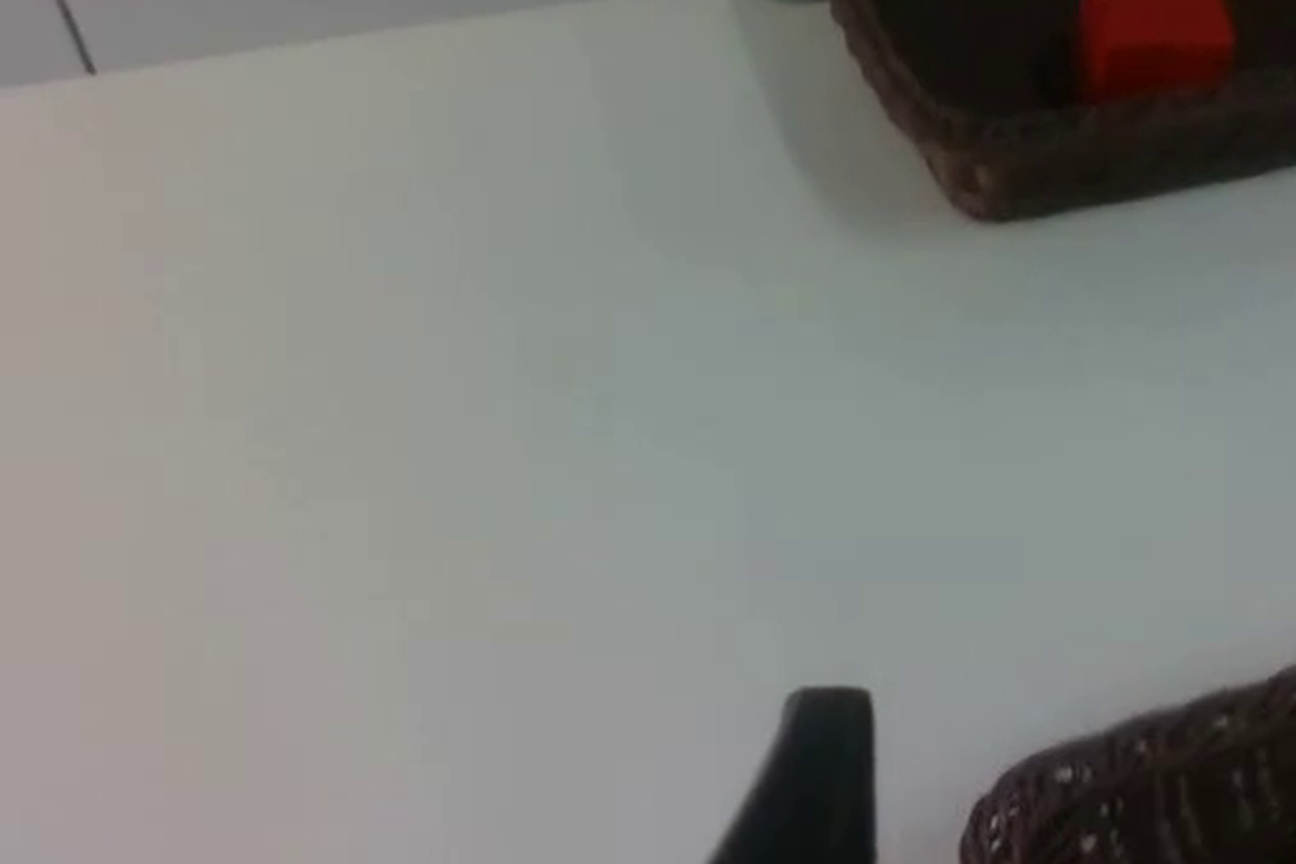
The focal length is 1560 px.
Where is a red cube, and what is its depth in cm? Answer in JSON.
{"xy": [1156, 26], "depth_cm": 59.9}
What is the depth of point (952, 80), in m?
0.660
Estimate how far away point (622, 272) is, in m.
0.603
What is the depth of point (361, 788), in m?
0.463
